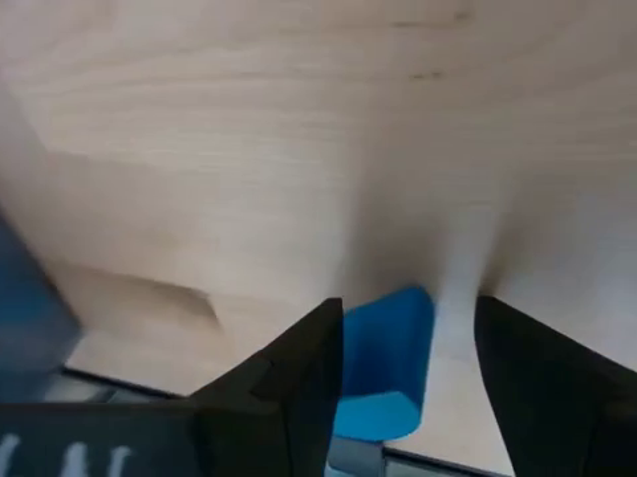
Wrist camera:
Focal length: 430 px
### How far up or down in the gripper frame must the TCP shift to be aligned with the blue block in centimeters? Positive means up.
-0.6

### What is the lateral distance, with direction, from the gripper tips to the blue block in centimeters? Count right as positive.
-0.6

